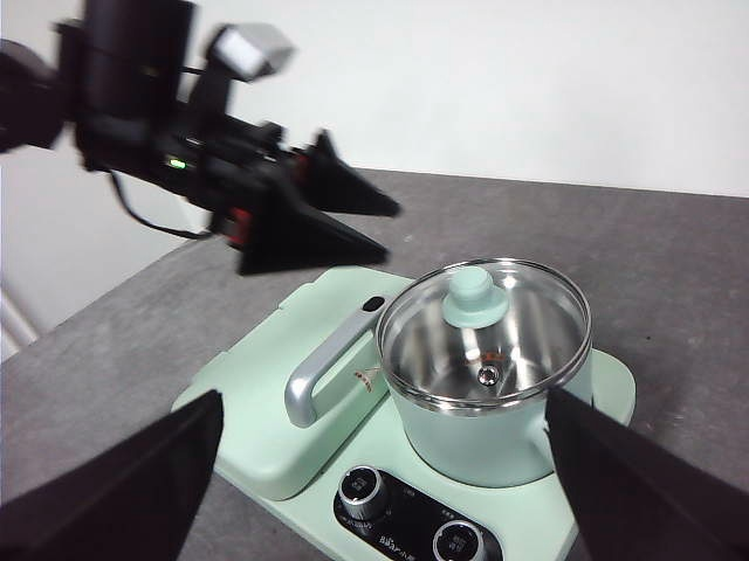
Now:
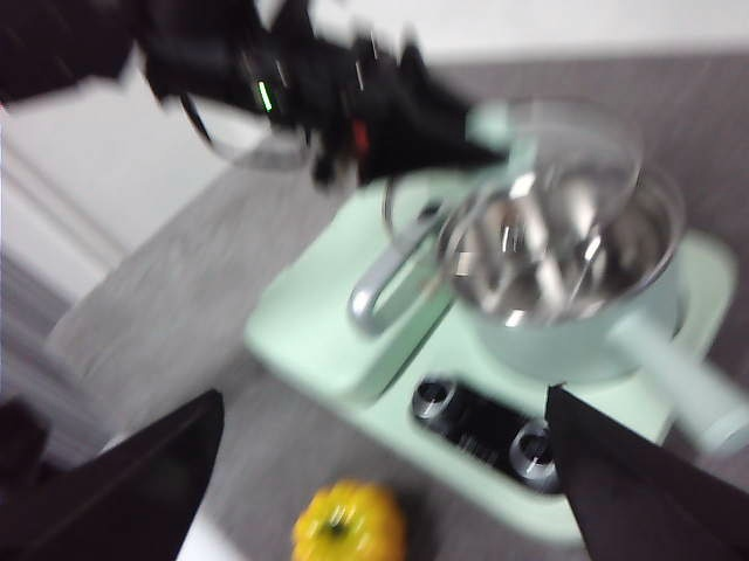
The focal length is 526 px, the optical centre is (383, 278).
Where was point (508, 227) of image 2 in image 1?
[442, 326]
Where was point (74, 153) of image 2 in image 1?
[12, 220]
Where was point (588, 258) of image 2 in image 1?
[512, 360]
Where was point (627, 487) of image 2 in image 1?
on the gripper
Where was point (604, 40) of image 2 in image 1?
[533, 177]
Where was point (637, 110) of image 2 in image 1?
[558, 238]
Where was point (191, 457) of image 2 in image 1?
on the gripper
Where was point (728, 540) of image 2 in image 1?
on the gripper
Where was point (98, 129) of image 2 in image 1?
[43, 199]
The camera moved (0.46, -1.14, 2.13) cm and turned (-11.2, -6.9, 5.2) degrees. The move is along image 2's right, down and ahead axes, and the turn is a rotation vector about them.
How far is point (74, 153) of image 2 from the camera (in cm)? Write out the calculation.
Match in image 1: (12, 220)
Lens distortion: small
With the camera's turn undone = (12, 220) rotated by (11.2, 6.9, -5.2) degrees = (81, 151)
Disparity in x = 81 - 74 = 7 px, too small to triangulate
Depth by eye ~ 131.7 cm
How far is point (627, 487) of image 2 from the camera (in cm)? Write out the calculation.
Match in image 1: it moves with the camera, so can't triangulate
Depth by eye ~ 8.7 cm
